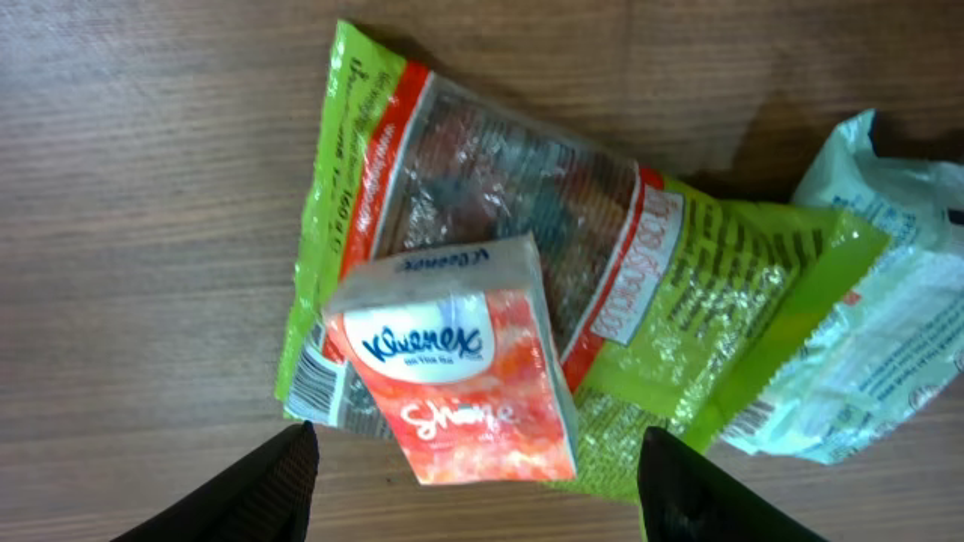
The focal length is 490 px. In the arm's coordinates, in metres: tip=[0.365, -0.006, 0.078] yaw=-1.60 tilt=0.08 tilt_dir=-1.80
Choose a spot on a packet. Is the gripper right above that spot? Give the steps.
Packet: pixel (878, 360)
Where the gripper would land: (468, 356)
Error right in the picture ≈ 0.131 m
Error up in the picture ≈ -0.019 m
Picture right, in the arm's axes = (cos(yaw), sin(yaw)) = (cos(-1.60), sin(-1.60)) = (-0.029, -1.000)
Picture up, in the arm's axes = (-sin(yaw), cos(yaw)) = (1.000, -0.029)
Move = error right × picture right + error up × picture up = 0.131 × (-0.029, -1.000) + (-0.019) × (1.000, -0.029) = (-0.023, -0.130) m
New position = tip + move = (0.365, -0.006) + (-0.023, -0.130) = (0.342, -0.136) m
Distance to move = √((-0.023)² + (-0.130)²) = 0.132 m
Lined up (within 0.02 m)? 0.132 ≥ 0.02, so no
